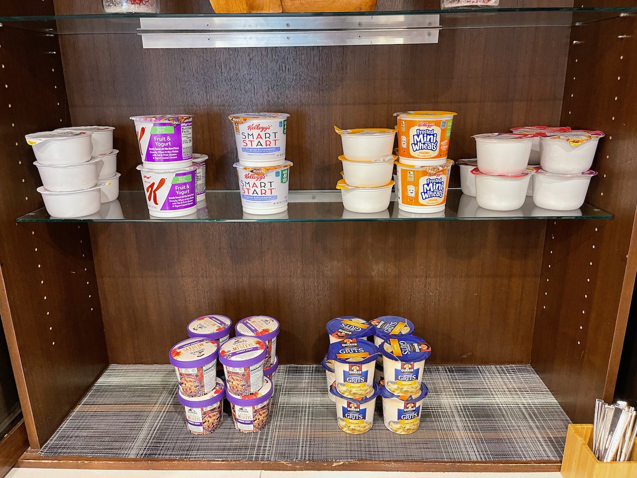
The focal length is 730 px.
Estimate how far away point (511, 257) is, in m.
1.392
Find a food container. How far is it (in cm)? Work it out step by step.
Pixel: (60, 147)
Edges: (26, 142), (92, 148)
Size in pixels = sqrt((92 - 26)**2 + (148 - 142)**2) = 66 px
Actual size ~ 10.4 cm
Depth = focal length * actual size / size in pixels = 730 * 10.4 / 66 = 115.0 cm
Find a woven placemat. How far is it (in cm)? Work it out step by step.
Pixel: (311, 422)
Edges: (51, 437), (567, 418)
Size in pixels = sqrt((567 - 51)**2 + (437 - 418)**2) = 516 px
Actual size ~ 91.1 cm
Depth = focal length * actual size / size in pixels = 730 * 91.1 / 516 = 128.9 cm
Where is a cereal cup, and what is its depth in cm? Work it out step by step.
Pixel: (404, 363)
Edges: (400, 394), (407, 335)
Size in pixels = sqrt((407 - 400)**2 + (394 - 335)**2) = 59 px
Actual size ~ 10.1 cm
Depth = focal length * actual size / size in pixels = 730 * 10.1 / 59 = 125.0 cm
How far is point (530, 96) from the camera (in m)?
1.304
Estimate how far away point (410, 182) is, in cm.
118.6
